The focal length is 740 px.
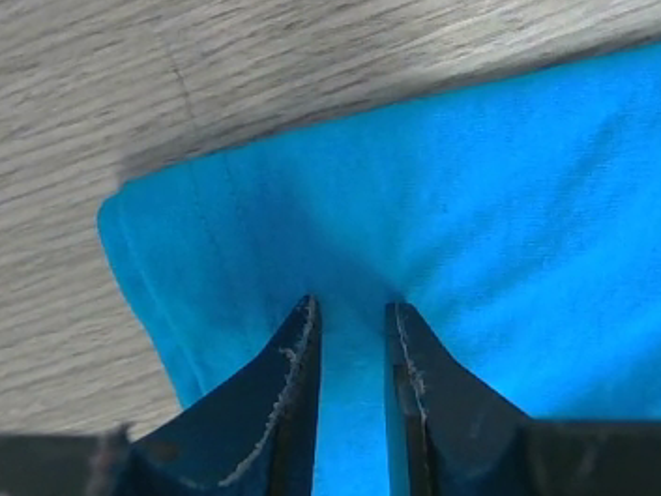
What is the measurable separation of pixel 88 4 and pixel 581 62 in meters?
0.09

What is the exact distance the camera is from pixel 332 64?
13.4 centimetres

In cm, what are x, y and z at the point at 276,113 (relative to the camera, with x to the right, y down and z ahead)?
(-1.0, -2.5, 13.9)

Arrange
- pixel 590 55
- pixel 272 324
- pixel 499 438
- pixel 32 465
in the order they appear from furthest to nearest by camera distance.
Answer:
1. pixel 272 324
2. pixel 590 55
3. pixel 499 438
4. pixel 32 465

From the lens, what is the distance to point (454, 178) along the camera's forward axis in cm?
13.8

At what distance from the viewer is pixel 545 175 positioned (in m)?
0.14

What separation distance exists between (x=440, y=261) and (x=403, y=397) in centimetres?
5.5

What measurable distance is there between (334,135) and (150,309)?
0.05 meters

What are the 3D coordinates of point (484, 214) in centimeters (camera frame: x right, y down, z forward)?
(3.0, -0.7, 14.1)

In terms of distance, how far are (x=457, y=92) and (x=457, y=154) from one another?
1.1 cm

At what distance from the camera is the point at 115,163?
0.474 feet

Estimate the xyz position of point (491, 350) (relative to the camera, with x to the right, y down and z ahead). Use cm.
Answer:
(3.4, 2.1, 15.3)

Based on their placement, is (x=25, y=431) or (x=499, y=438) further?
(x=25, y=431)

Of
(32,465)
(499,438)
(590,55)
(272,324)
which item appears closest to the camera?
(32,465)

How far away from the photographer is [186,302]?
0.15 metres

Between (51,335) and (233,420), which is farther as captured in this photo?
(51,335)

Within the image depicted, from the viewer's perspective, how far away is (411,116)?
0.442 feet

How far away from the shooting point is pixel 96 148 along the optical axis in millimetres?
143

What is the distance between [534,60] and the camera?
132 mm

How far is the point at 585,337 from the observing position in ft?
0.49

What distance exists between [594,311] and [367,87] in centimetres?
6.4

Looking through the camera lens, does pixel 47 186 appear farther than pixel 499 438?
Yes

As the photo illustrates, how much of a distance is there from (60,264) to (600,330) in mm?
112
